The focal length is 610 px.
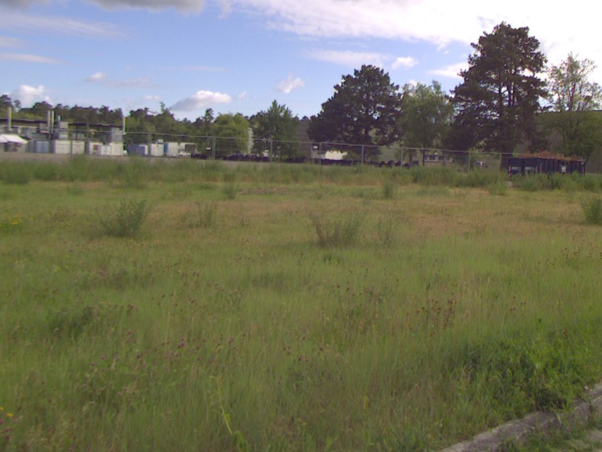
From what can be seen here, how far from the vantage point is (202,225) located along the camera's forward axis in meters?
11.7

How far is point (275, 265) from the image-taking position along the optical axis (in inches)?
296

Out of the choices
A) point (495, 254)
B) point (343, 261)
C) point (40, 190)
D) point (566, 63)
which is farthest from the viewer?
point (566, 63)

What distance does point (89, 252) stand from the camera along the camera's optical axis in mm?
8024

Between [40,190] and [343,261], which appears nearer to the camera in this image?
[343,261]

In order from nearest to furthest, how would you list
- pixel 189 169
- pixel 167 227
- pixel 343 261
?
pixel 343 261 → pixel 167 227 → pixel 189 169

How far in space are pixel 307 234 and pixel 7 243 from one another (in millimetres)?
4650

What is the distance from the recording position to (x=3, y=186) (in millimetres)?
17547

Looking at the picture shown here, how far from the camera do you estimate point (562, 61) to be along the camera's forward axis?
7012 cm

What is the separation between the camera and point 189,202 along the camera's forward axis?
15117 millimetres

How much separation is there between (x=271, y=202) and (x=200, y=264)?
27.5 feet

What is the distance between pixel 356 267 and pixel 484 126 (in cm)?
6779

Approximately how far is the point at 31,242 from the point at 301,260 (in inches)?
136

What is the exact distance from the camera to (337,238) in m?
9.74

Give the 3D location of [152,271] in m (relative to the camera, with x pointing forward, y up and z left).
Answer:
(7.09, -0.48, 1.65)

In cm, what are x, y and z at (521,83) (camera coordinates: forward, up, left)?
(7397, 1704, -2754)

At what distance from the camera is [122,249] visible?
824cm

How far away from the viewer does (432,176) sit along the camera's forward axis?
2688 cm

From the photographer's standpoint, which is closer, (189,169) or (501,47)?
(189,169)

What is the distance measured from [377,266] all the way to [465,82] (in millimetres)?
69971

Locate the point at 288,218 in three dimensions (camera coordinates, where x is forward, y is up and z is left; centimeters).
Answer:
(1294, 16, 26)

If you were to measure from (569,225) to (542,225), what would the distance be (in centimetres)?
88
